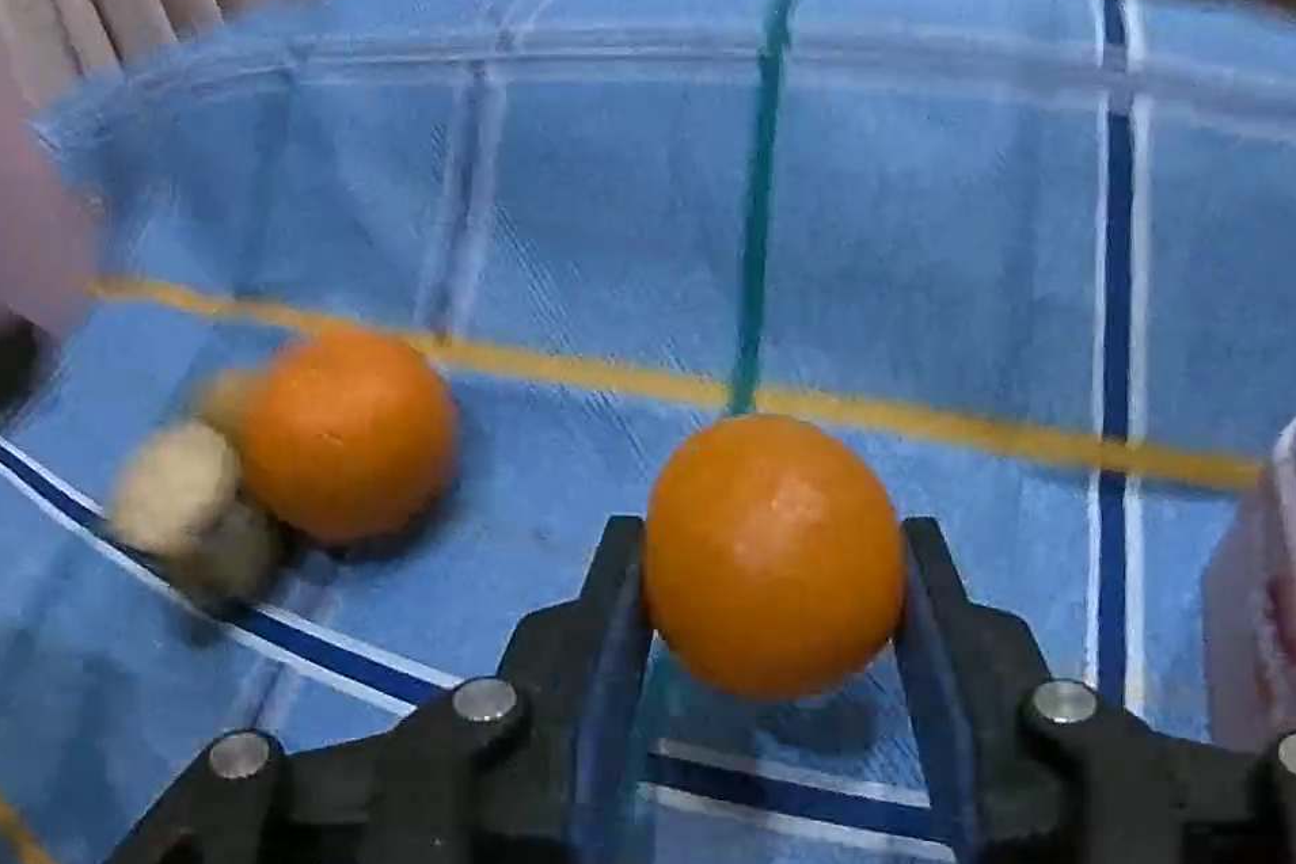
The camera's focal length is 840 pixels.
1. In the photo, is the blue checked cloth near (1068, 204) further right or further left than the orange near (774, 558)?
right
2. Is the orange near (774, 558) over 1.7 cm wide?
yes
3. Would carrying the orange near (774, 558) to the blue checked cloth near (1068, 204) move it farther from the camera or closer to the camera?
farther
4. Tell me whether the blue checked cloth near (1068, 204) needs to go down or up in the image to reach the orange near (774, 558).
down
